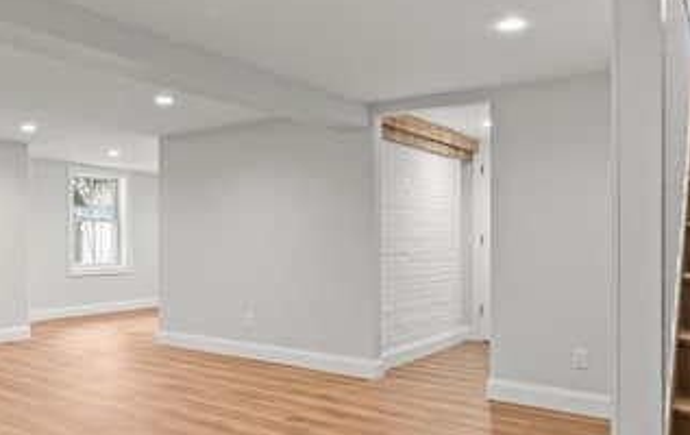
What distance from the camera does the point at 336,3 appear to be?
298 cm

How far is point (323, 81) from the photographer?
4.49m

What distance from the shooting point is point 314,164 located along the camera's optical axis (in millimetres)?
5637

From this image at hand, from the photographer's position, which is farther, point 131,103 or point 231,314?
point 231,314

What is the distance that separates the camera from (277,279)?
19.0ft

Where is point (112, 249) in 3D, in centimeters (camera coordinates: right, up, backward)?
(-388, -53, -949)

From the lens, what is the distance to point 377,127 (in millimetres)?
5356

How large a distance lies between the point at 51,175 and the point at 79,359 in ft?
12.8

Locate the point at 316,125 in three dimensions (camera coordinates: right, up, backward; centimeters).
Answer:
(-27, 80, -527)

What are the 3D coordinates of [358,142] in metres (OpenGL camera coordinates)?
(0.09, 0.66, -5.40)

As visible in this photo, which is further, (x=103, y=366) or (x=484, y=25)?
(x=103, y=366)

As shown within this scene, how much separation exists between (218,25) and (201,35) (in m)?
0.20

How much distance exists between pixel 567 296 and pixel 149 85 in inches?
136

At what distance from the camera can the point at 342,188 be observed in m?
5.46

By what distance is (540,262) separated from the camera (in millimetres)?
4588

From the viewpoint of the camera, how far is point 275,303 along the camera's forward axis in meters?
5.80

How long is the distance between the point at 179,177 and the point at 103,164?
3136mm

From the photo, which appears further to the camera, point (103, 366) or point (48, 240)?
point (48, 240)

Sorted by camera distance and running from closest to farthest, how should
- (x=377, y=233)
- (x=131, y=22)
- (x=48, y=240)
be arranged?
(x=131, y=22) < (x=377, y=233) < (x=48, y=240)

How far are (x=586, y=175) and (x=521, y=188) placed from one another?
1.51 feet

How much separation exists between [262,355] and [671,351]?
432 cm

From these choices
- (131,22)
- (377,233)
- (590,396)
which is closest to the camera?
(131,22)

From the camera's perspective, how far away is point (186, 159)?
6516mm
